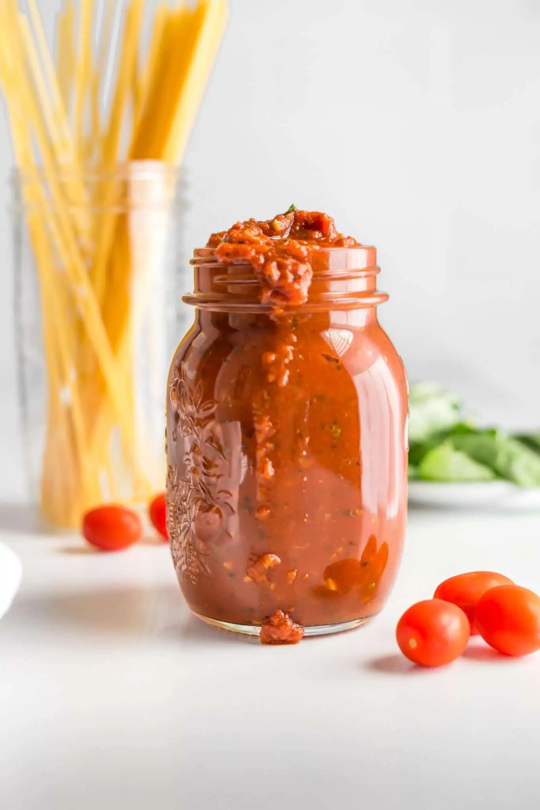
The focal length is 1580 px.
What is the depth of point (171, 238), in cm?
68.9
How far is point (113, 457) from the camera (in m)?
0.69
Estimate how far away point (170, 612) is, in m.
0.55
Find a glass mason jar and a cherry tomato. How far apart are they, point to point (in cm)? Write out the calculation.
Glass mason jar: pixel (287, 450), depth ≈ 49.7 cm
Cherry tomato: pixel (469, 591), depth ≈ 52.5 cm
Offset across the image ≈ 7.7 cm
Depth offset = 52.5 − 49.7 = 2.8 cm
Total distance = √(offset across the image² + depth offset²) = √(7.7² + 2.8²) = 8.2 cm
